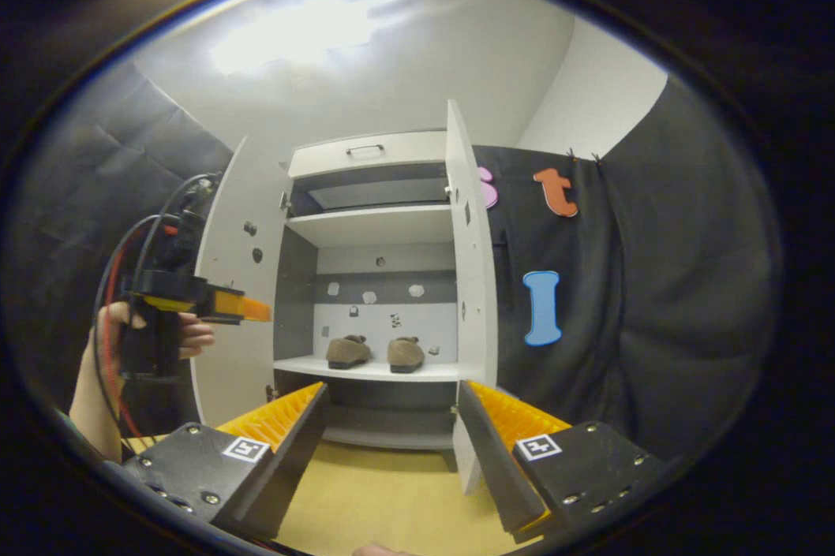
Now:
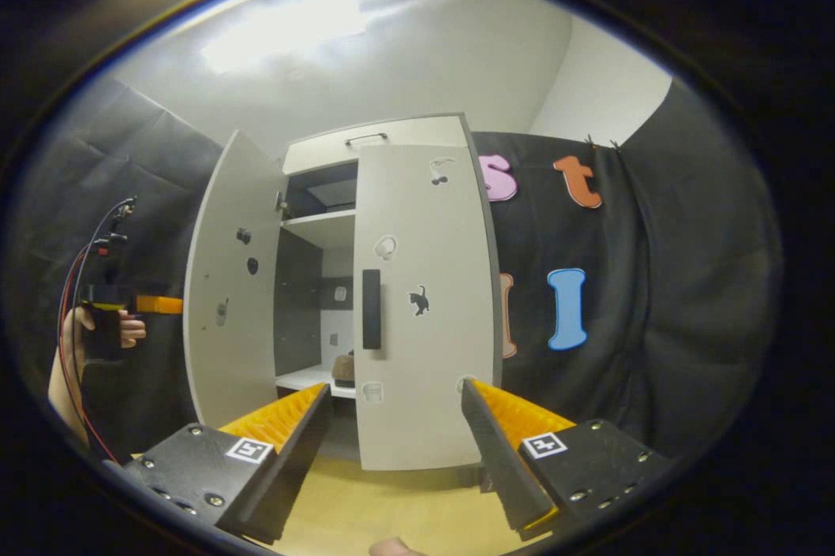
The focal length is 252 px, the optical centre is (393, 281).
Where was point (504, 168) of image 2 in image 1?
[487, 179]
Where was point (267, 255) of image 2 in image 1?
[271, 248]
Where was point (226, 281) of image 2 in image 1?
[233, 267]
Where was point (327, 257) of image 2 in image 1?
[322, 255]
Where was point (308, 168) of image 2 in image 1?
[311, 172]
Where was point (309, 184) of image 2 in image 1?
[311, 188]
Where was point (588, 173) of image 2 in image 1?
[566, 184]
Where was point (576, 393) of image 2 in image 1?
[553, 388]
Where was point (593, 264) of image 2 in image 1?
[566, 267]
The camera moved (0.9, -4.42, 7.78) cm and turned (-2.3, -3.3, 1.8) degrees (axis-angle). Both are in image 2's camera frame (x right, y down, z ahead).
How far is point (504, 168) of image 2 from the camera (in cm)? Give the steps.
Match in image 1: (487, 179)
Lens distortion: too large to triangulate
Estimated depth: about 81.2 cm
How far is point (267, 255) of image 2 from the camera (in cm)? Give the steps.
Match in image 1: (271, 248)
Lens distortion: too large to triangulate
Estimated depth: about 52.5 cm
